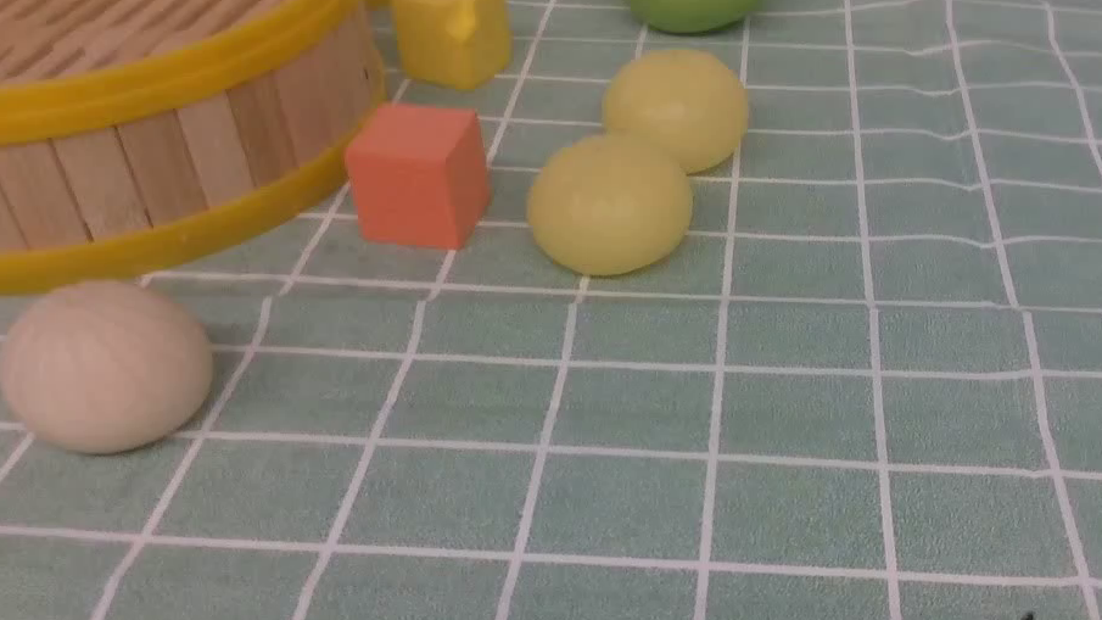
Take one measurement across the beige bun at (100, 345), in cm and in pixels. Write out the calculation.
Physical span ≈ 4.9 cm
Edges: (87, 283), (123, 450)
Span in the image = √((123 - 87)² + (450 - 283)²) = 171 px
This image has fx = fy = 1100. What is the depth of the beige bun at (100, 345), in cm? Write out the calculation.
Distance = focal length · physical span / span in the image = 1100 · 4.9 / 171 = 31.5 cm
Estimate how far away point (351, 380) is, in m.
0.349
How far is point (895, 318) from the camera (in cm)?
36.5
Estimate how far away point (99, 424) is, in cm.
31.1
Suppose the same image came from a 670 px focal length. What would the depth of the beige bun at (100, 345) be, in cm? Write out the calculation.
Distance = focal length · physical span / span in the image = 670 · 4.9 / 171 = 19.2 cm
